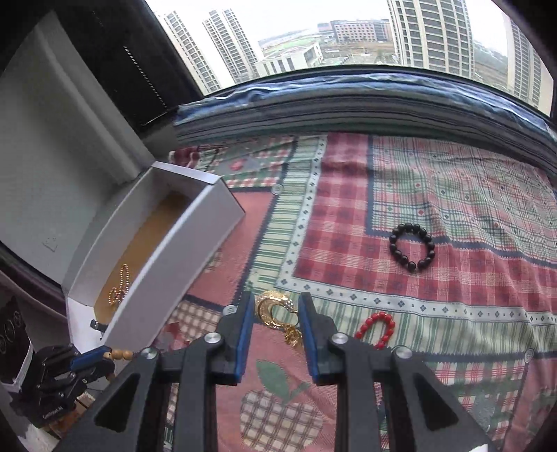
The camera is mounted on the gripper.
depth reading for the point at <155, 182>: 51.2 centimetres
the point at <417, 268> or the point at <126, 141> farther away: the point at <126, 141>
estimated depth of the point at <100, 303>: 44.4 centimetres
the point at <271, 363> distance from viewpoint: 25.4 centimetres
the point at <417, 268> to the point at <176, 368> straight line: 30.1 centimetres
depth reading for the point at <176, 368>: 6.2 centimetres
